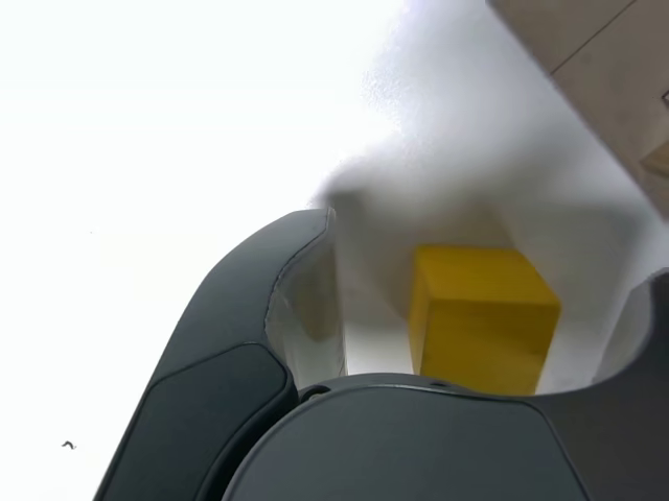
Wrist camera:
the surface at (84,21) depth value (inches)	5
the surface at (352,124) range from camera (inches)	6
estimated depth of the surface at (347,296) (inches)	7
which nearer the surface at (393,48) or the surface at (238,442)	surface at (238,442)
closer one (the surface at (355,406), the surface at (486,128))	surface at (355,406)
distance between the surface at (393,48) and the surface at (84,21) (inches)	4
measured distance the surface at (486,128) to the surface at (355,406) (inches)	5
